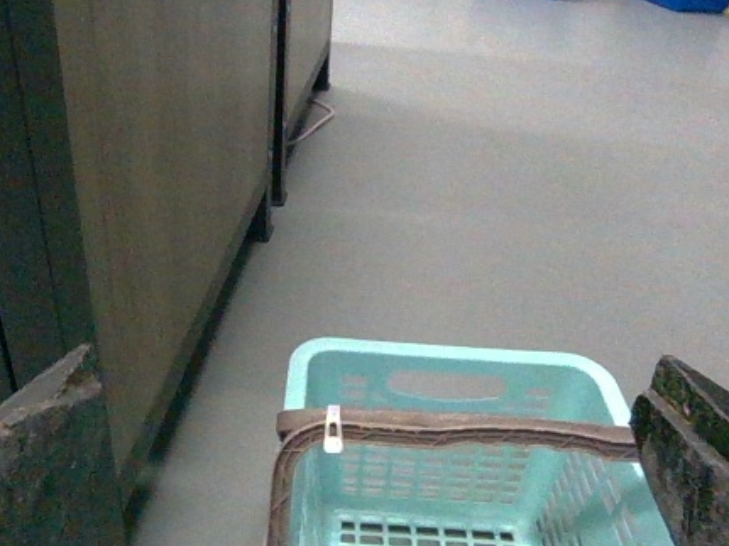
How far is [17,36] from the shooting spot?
30.0 cm

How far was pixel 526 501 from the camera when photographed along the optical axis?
0.687 metres

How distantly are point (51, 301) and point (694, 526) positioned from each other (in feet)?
1.188

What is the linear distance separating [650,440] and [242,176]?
0.838m

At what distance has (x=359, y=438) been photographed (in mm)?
425

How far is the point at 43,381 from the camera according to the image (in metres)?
0.087

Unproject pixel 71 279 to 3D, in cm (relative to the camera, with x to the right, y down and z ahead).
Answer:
(-18.0, 0.4, 40.3)

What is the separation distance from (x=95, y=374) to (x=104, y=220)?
14.57 inches

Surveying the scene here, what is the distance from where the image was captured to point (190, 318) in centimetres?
72.1

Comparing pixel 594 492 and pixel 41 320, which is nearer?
pixel 41 320

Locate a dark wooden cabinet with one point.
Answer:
[168,70]

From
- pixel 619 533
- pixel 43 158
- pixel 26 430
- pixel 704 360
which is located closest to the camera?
pixel 26 430

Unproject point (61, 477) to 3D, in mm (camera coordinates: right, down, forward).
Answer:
(-39, 26, 86)

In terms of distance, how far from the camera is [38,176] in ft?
1.111

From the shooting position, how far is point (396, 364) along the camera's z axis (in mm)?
653

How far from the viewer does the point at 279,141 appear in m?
1.100

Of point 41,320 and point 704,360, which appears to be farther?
point 704,360

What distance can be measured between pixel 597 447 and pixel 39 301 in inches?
13.58
